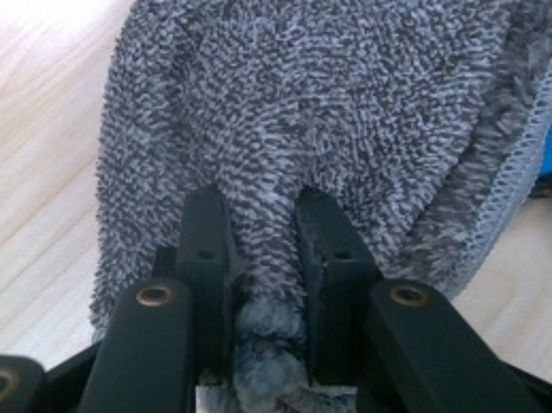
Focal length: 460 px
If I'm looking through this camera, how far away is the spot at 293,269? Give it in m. It's roughly 0.092 meters from the lens.
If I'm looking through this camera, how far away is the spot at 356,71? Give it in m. It's roughly 0.123 meters from the lens.
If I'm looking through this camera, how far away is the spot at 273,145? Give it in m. It's roughly 0.108 meters from the lens.
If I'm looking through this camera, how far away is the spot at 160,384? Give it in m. It's roughly 0.054 meters from the lens.
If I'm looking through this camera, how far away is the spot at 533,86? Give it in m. It's roughly 0.115 meters from the lens.
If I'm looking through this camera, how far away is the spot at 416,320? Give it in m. It's roughly 0.069 meters from the lens.
